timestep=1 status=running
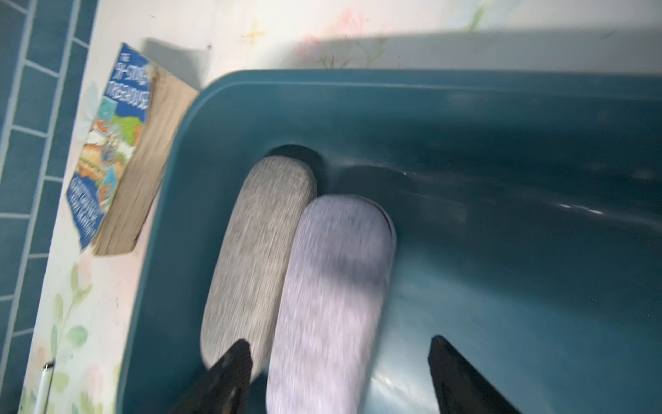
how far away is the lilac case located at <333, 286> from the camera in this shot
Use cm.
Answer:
Its depth is about 13.4 cm.
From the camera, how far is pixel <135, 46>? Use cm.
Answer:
It's 32.0 cm away.
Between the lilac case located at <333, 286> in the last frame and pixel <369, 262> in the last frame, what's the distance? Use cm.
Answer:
The distance is about 2.5 cm.
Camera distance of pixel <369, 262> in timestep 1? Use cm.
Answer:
I'd estimate 12.9 cm.
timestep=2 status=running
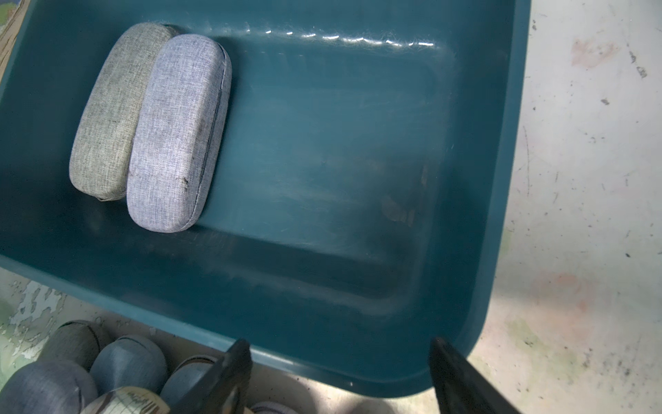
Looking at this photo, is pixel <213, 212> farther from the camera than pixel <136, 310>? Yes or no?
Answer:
Yes.
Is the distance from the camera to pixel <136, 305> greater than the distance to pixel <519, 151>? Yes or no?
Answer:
No.
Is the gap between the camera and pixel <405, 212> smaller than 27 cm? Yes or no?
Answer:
Yes.
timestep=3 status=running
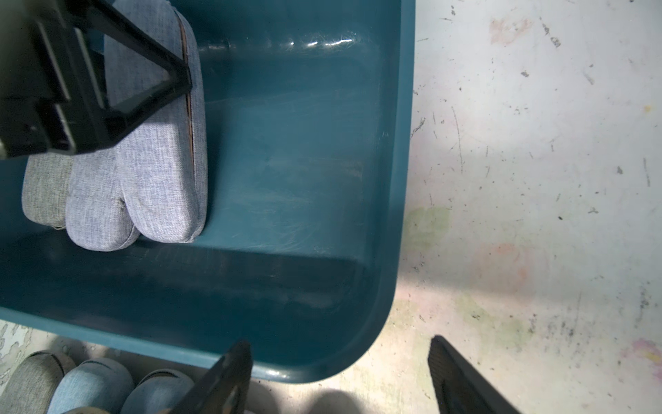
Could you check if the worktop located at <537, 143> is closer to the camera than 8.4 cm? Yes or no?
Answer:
No.
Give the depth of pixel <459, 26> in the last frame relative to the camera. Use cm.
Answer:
It's 19.5 cm away.
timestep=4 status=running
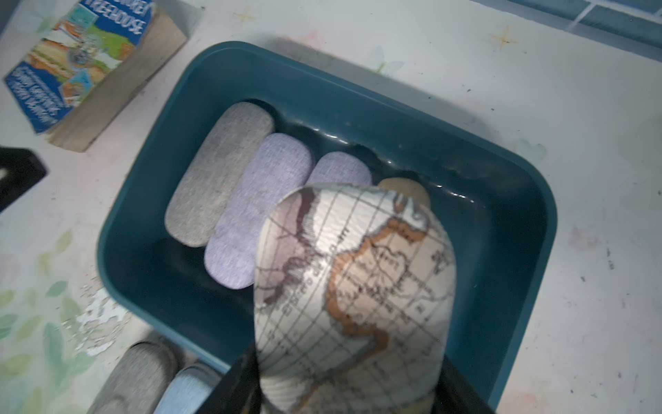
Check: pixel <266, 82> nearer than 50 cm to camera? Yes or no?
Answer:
Yes.
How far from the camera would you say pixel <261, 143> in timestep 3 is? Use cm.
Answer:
21.0 cm.
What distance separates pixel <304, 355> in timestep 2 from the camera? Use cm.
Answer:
Estimated at 12.1 cm.
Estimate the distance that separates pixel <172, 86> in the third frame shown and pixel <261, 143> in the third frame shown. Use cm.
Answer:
Around 7.4 cm.
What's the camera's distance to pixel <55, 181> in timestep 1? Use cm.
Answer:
37.3 cm or so.
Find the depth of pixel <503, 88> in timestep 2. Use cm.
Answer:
11.9 cm, roughly.
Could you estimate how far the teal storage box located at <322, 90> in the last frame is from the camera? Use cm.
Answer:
Approximately 22.1 cm.
